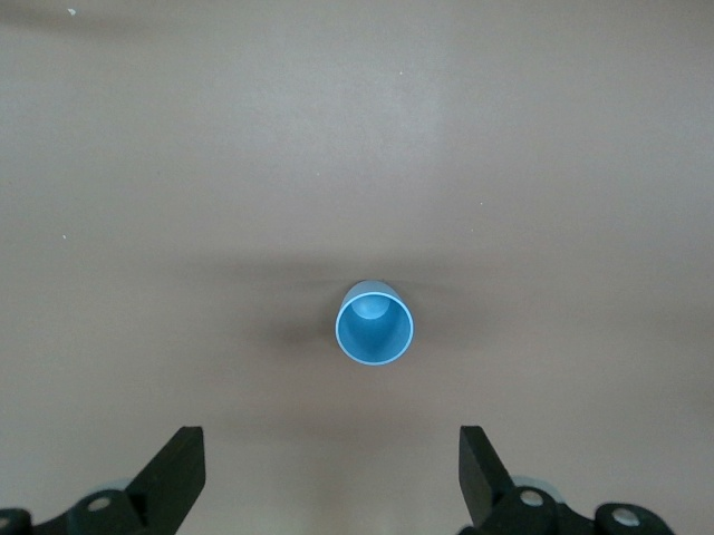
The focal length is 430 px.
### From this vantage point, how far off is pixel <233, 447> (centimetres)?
approximately 58 centimetres

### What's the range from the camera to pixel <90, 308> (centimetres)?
approximately 53 centimetres

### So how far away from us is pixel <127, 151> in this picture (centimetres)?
approximately 49 centimetres

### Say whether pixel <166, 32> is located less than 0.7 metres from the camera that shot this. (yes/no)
yes

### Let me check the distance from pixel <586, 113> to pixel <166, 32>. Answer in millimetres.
approximately 472 millimetres

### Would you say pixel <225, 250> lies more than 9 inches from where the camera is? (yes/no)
yes

